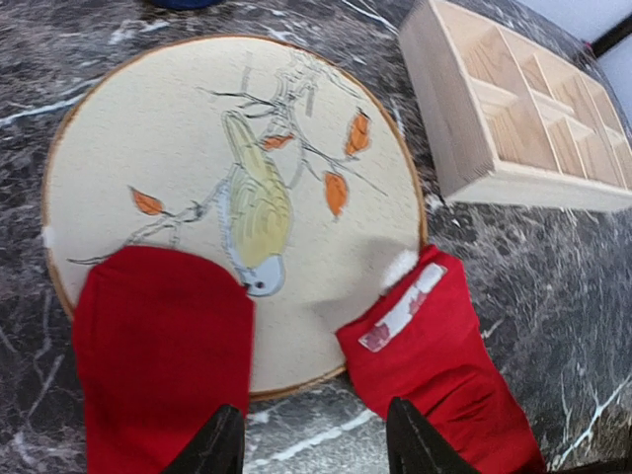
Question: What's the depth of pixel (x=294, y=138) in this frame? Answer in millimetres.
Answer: I'd estimate 189 millimetres.

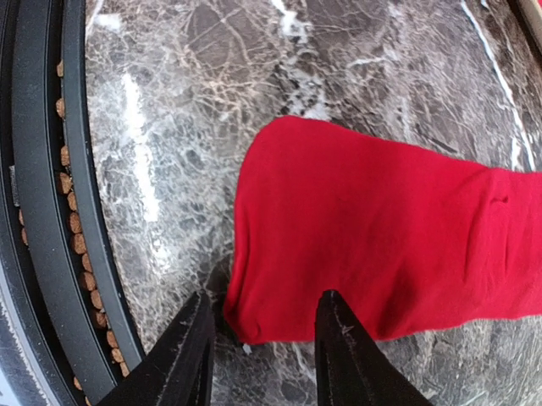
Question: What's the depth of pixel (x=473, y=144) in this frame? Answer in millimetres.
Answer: I'd estimate 113 millimetres.

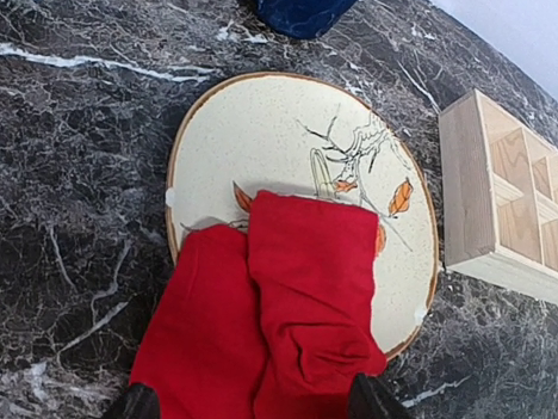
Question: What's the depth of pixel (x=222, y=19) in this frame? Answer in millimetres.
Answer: I'd estimate 298 millimetres.

